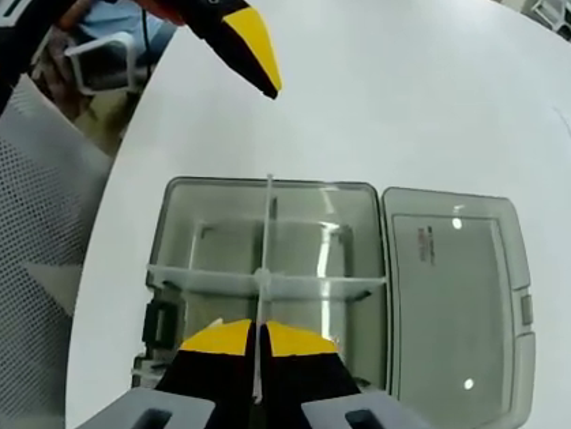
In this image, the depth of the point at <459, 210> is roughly 16 centimeters.
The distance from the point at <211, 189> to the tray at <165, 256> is 4 centimeters.
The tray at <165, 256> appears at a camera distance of 14 centimeters.
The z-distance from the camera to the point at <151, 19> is 71 centimeters.
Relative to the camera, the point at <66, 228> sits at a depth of 18 centimeters.
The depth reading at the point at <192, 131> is 22 centimeters.
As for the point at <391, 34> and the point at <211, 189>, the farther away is the point at <391, 34>.
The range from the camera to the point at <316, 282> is 13 centimeters.
